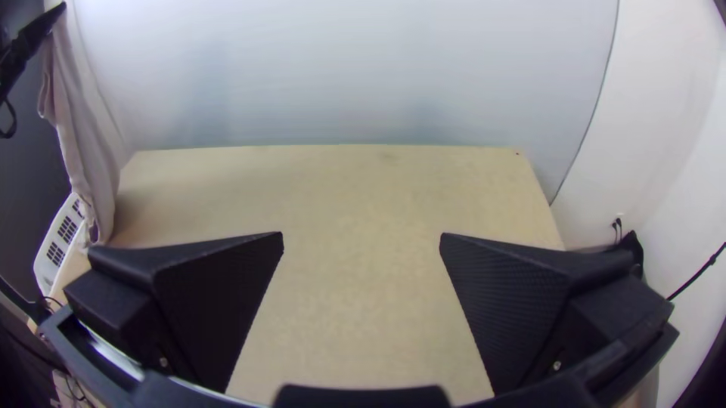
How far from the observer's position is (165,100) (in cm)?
67.6

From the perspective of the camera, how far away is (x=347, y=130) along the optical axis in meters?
0.691

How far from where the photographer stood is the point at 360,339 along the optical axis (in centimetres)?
27.9

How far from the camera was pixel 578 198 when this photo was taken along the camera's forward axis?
67.9 cm

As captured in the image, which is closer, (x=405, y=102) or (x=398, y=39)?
(x=398, y=39)

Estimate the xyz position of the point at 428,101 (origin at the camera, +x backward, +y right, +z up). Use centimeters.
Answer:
(-60.6, 15.8, 17.5)

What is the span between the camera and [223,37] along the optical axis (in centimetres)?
53.0

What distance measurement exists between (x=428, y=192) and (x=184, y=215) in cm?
49.4

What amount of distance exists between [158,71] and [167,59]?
7.3 cm

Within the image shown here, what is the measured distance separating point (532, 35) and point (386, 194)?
0.494 metres

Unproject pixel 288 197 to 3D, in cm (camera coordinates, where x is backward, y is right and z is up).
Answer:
(-46.9, -14.0, -4.6)

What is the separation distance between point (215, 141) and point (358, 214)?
626 mm

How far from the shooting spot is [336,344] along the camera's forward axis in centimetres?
27.5

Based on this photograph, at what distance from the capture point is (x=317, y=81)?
605mm

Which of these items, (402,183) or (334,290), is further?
(402,183)

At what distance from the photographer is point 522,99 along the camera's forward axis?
1.819 feet

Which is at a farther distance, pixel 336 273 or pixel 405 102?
pixel 405 102

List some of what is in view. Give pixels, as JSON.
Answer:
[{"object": "t-shirt", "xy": [84, 140]}]
